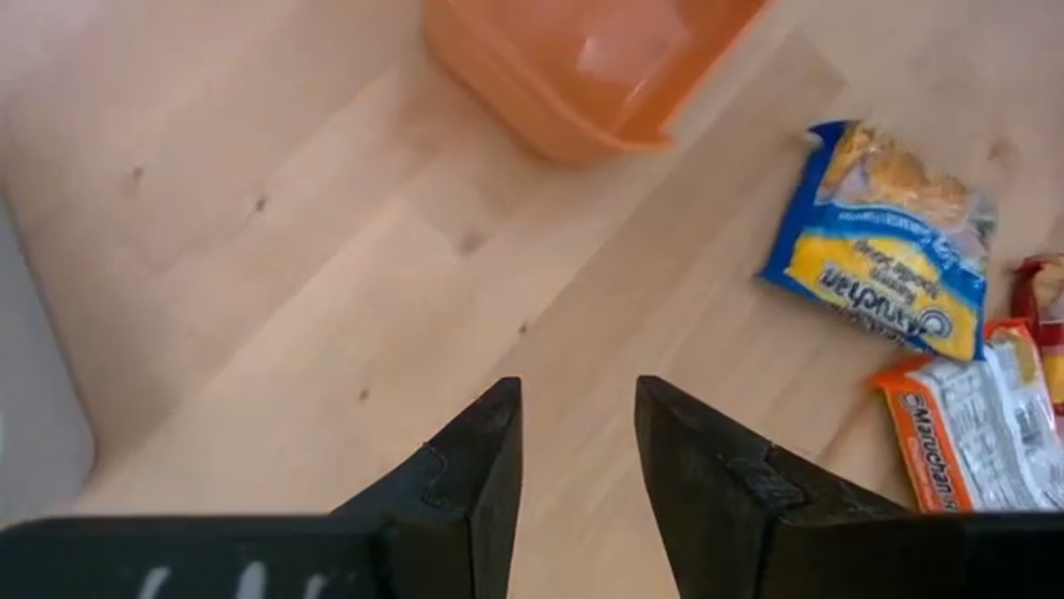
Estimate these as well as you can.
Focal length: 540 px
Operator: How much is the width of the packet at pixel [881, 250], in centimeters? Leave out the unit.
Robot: 12.4
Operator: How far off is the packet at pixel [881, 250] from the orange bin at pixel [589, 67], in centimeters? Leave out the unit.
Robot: 19.2
